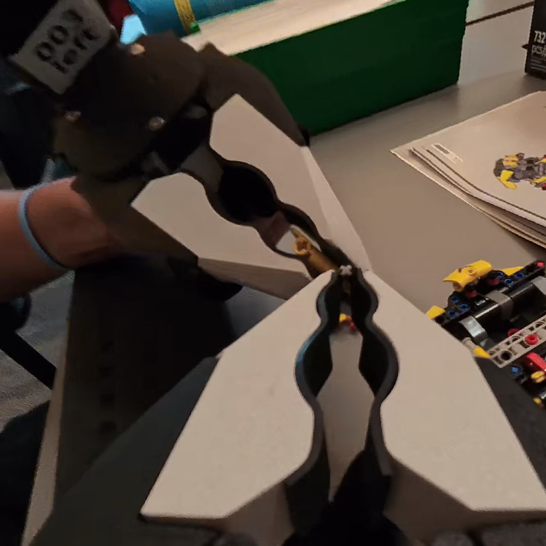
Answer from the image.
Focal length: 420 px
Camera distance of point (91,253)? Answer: Close to 35.9 centimeters.
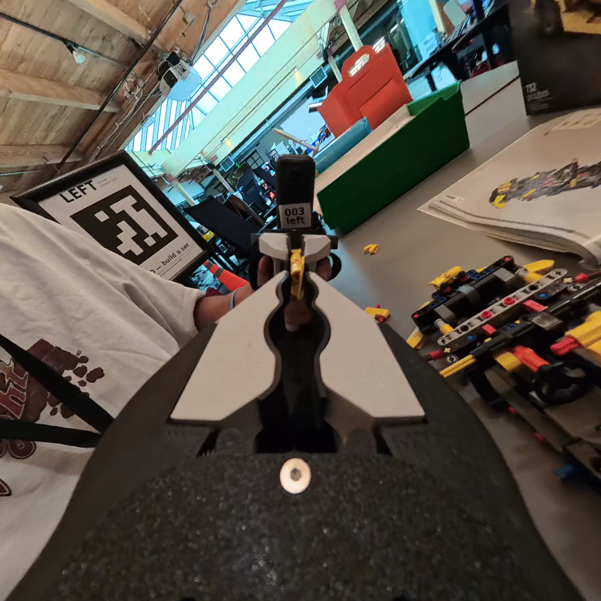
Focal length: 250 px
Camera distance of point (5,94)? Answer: Close to 276.0 centimeters.
